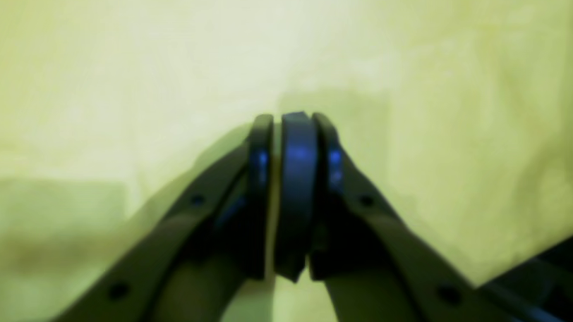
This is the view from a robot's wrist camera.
What's the distance from my viewpoint to the surface at [405, 79], in millimeters? 136 mm.
How much farther away does the surface at [248, 304] sit than the surface at [191, 87], in millimeters? 20 mm.
Which lies at a shorter distance from the camera: the surface at [244, 196] or the surface at [303, 24]? The surface at [244, 196].
Depth reading at the surface at [71, 108], in millimeters? 103 mm.
From this vantage point, how far off is the surface at [22, 216], in millimeters? 105 mm.
I'd like to know the distance between the surface at [405, 79] and the surface at [71, 108]. In millimeters, please. 106 mm.
